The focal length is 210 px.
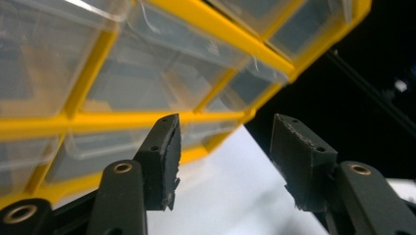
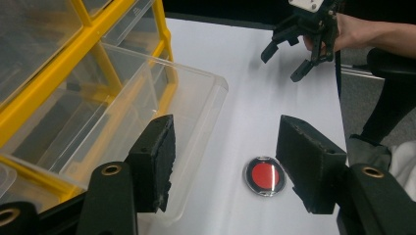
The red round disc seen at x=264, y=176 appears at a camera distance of 32cm.
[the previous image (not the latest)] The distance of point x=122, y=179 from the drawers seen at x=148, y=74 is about 10cm.
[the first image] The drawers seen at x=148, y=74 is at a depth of 15cm.
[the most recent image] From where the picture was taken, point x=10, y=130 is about 14cm away.
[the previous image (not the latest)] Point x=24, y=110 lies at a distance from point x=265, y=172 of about 47cm.
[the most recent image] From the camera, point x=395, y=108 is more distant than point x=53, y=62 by 33cm.
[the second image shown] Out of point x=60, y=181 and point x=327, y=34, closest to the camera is point x=60, y=181.
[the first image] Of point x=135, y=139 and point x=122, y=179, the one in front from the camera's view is point x=122, y=179.
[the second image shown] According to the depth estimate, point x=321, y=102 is 41cm from the camera.
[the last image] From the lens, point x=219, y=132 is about 38cm away.
